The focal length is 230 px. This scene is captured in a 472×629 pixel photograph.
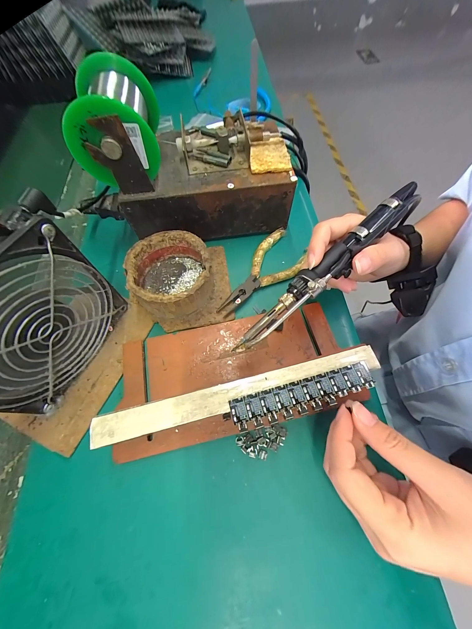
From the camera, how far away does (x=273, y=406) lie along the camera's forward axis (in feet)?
0.548

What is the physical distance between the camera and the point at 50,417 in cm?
20.3

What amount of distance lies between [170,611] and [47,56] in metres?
0.777

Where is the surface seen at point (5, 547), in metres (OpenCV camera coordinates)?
(-0.169, 0.171, 0.170)

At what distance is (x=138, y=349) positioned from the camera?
8.78 inches

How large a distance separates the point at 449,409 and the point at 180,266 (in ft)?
0.921

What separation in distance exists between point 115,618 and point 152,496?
0.218 feet

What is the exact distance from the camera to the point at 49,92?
463mm

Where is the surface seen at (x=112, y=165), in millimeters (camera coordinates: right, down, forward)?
(-106, -128, 199)

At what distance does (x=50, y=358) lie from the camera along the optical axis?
18.1 cm

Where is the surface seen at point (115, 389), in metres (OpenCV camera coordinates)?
(-0.112, 0.070, 0.214)

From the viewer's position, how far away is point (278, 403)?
0.551ft

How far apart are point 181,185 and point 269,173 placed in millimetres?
90

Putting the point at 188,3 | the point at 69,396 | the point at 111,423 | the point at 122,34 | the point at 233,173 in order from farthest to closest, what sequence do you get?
the point at 188,3, the point at 122,34, the point at 233,173, the point at 69,396, the point at 111,423

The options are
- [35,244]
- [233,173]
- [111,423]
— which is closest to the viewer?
[35,244]

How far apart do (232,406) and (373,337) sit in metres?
0.271

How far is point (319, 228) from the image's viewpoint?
197 mm

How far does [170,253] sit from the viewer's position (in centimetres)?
26.8

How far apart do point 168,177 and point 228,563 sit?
330 millimetres

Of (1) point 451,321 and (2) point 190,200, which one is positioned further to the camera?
(2) point 190,200

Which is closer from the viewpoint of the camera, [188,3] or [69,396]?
[69,396]

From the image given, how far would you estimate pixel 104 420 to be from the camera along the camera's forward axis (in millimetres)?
167

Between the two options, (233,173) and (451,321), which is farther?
(233,173)
